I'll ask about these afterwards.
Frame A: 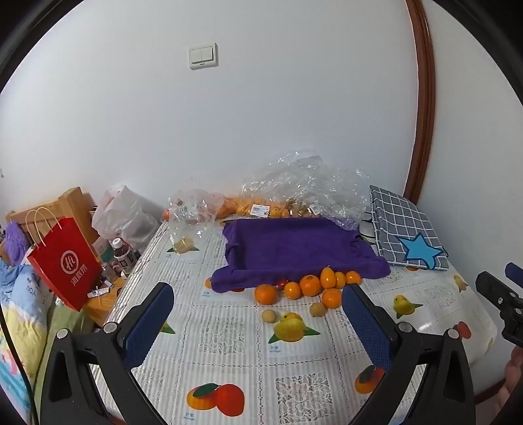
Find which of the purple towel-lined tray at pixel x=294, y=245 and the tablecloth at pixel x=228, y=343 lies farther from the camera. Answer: the purple towel-lined tray
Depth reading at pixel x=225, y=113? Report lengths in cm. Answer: roughly 55.7 centimetres
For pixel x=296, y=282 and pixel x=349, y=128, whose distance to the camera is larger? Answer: pixel x=349, y=128
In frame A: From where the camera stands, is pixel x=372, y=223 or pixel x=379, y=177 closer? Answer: pixel x=372, y=223
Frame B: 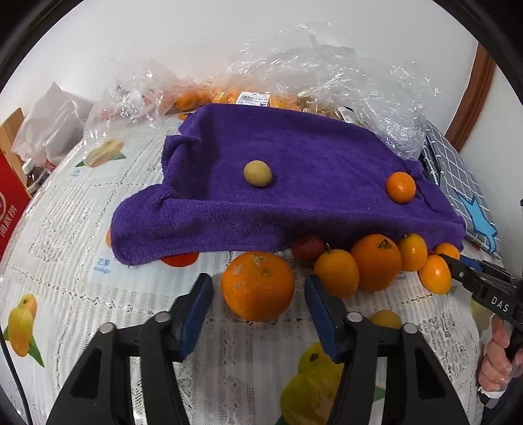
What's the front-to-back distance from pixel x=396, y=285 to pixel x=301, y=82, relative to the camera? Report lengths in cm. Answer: roughly 17.4 centimetres
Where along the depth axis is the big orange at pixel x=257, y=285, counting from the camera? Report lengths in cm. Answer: roughly 9.9 centimetres
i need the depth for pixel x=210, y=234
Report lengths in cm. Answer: roughly 12.9 centimetres
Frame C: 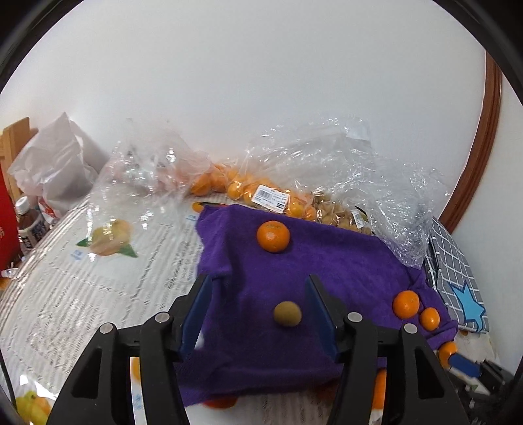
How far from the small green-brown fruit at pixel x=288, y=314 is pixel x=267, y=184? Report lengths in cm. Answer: roughly 25.0 centimetres
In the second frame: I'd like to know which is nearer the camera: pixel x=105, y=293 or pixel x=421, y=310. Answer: pixel x=105, y=293
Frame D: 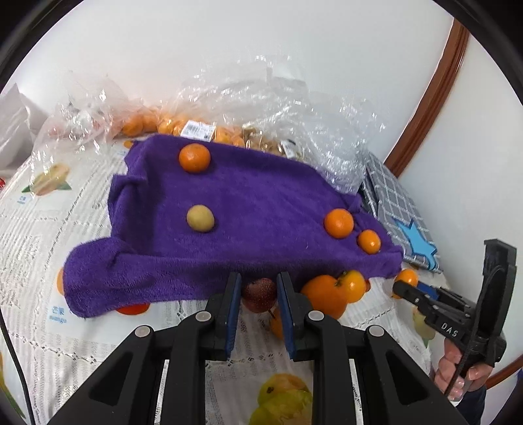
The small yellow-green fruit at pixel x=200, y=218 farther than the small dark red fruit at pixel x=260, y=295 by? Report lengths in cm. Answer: roughly 4.8 centimetres
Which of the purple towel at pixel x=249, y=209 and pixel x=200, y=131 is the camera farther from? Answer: pixel x=200, y=131
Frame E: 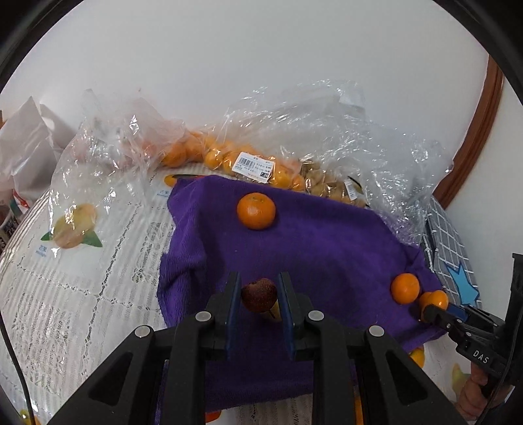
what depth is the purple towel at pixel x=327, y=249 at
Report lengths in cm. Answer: roughly 23.6 centimetres
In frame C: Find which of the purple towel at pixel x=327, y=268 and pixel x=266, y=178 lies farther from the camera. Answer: pixel x=266, y=178
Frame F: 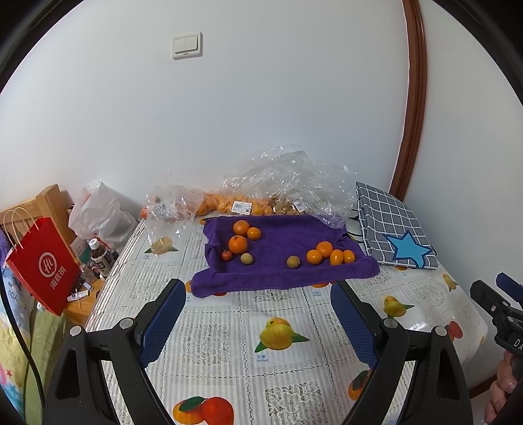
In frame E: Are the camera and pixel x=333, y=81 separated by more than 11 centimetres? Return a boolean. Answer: true
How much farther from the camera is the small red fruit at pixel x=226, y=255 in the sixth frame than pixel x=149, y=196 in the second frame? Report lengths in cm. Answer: 31.0 centimetres
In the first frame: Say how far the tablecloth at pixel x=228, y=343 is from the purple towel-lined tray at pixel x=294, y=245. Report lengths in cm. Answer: roughly 29.6 centimetres
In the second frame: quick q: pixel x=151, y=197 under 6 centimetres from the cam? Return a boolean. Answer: false
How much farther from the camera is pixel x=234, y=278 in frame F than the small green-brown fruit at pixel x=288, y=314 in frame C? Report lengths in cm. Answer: 19.1 centimetres
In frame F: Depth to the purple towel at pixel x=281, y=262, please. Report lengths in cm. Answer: roughly 43.4 centimetres
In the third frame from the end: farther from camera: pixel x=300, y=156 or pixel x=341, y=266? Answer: pixel x=300, y=156
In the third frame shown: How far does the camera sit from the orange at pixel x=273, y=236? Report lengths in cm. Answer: roughly 24.4 centimetres
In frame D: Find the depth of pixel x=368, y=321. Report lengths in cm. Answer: roughly 17.7 centimetres
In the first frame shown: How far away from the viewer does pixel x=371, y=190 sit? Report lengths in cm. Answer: roughly 61.9 centimetres
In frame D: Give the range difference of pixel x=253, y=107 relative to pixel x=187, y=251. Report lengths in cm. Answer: roughly 19.5 centimetres
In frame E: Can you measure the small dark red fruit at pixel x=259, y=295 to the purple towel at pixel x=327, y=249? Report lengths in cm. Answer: roughly 15.1 centimetres
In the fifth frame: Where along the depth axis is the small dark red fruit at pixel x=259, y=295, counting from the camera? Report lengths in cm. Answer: roughly 11.0 centimetres
